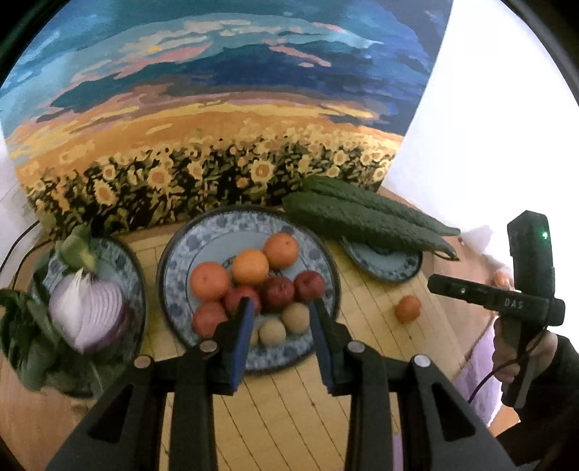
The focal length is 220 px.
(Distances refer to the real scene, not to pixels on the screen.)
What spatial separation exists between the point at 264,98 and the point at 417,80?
21.1 centimetres

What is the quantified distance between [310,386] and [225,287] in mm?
118

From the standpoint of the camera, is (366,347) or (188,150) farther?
(188,150)

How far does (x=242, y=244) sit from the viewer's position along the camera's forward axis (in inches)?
9.16

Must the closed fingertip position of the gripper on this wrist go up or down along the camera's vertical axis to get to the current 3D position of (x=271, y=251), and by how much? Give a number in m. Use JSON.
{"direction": "up", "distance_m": 0.030}

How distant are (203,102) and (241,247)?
5.80 inches

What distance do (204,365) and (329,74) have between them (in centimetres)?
24.0

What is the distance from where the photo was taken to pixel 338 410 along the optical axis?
161mm

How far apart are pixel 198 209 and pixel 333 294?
0.568 ft

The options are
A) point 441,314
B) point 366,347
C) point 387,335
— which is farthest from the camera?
point 441,314

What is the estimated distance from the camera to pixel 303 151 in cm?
23.3

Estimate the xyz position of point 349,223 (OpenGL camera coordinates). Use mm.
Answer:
(73, 24, -226)

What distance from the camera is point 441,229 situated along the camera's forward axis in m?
0.279

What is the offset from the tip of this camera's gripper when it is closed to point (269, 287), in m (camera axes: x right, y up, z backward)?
(-0.008, 0.001, -0.052)

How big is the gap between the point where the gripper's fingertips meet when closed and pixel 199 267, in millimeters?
84

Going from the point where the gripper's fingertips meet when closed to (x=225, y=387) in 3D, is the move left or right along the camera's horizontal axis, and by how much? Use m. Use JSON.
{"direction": "left", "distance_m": 0.019}

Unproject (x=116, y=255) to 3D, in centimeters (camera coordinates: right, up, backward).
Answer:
(-16.8, -0.9, -18.3)

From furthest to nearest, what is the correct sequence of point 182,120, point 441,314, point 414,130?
1. point 414,130
2. point 441,314
3. point 182,120

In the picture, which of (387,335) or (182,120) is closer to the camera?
(182,120)

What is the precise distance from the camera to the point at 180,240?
20.6 centimetres

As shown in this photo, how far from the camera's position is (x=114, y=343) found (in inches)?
4.67

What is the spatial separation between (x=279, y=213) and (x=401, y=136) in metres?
0.218

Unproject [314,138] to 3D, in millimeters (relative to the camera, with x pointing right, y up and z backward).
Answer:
(39, 119, -223)

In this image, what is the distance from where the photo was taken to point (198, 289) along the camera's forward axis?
17.2 centimetres

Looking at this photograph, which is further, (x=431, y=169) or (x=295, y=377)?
(x=431, y=169)

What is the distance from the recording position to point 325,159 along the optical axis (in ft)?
0.828

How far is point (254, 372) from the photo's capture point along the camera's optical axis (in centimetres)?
15.6
